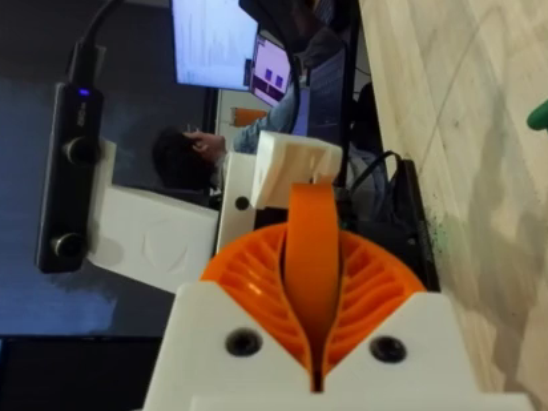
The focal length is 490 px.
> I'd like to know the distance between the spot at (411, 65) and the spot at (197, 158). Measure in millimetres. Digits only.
964
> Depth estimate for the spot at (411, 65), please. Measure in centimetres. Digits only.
51
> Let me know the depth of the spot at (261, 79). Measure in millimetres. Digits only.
1776
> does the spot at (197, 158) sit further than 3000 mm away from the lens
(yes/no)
No
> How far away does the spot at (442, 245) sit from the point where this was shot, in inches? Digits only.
16
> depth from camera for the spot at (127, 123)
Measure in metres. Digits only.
2.40
